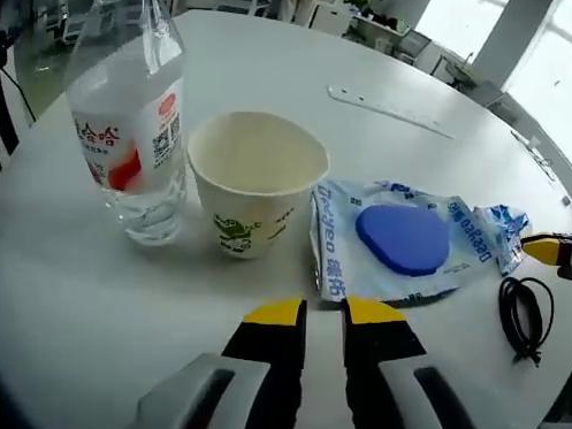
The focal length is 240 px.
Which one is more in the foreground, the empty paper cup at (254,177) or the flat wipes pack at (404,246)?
the empty paper cup
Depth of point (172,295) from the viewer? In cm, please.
about 14.0 cm
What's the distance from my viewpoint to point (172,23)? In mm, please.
about 74 mm
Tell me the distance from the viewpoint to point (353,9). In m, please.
about 2.189 m
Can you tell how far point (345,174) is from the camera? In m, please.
about 0.244 m
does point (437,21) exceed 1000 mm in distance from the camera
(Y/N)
Y
